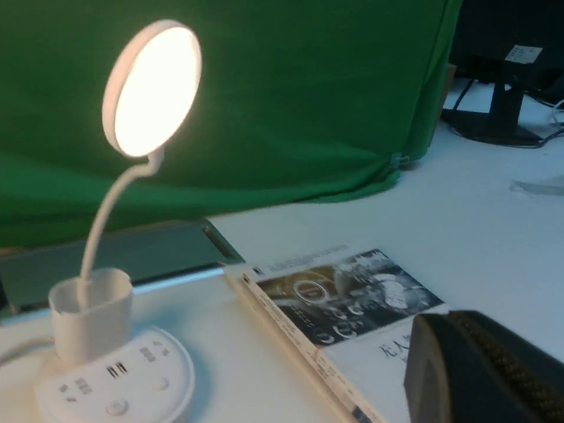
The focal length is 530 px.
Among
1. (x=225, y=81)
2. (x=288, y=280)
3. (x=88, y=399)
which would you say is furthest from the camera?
(x=225, y=81)

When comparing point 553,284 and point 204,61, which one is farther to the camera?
point 553,284

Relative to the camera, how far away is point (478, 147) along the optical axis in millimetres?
1119

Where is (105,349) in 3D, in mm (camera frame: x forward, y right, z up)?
(454, -154, -121)

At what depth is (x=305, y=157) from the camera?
767mm

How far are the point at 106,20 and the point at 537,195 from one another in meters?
0.774

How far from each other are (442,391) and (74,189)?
0.590 metres

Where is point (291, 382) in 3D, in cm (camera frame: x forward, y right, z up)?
(50.7, 0.9, -16.3)

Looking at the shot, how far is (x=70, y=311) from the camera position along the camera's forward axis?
438 millimetres

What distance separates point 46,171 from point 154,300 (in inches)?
7.59

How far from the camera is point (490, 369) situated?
93mm

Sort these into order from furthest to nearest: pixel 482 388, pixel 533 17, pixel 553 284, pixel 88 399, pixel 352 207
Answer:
1. pixel 533 17
2. pixel 352 207
3. pixel 553 284
4. pixel 88 399
5. pixel 482 388

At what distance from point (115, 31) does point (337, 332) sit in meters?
0.381

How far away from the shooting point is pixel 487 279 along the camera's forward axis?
0.712 metres

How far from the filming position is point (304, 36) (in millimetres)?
665

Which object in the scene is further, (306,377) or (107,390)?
(306,377)

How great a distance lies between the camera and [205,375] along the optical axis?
19.55 inches

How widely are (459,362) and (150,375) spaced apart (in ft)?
1.302

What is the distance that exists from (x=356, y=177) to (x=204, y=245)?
293mm

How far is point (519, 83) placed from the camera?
112.2 cm

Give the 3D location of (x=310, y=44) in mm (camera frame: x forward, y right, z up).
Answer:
(676, 35, 210)

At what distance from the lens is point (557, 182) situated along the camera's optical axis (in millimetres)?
1026

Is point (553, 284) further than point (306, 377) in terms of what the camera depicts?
Yes
